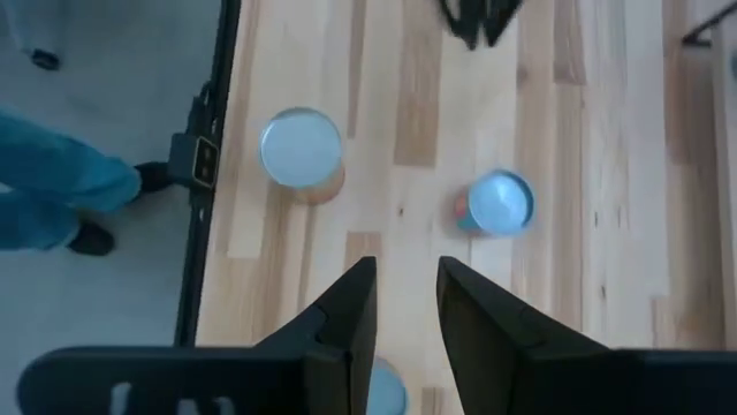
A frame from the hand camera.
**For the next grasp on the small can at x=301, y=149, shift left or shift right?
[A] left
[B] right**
A

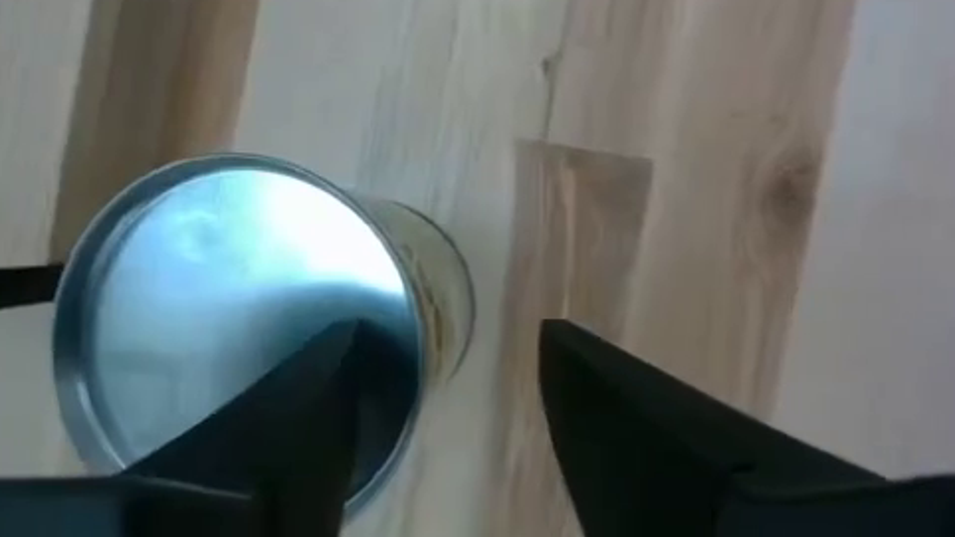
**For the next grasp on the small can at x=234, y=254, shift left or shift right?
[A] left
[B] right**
A

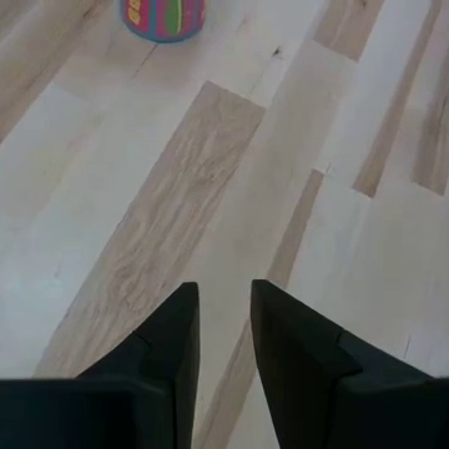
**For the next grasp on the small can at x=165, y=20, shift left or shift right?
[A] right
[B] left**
B

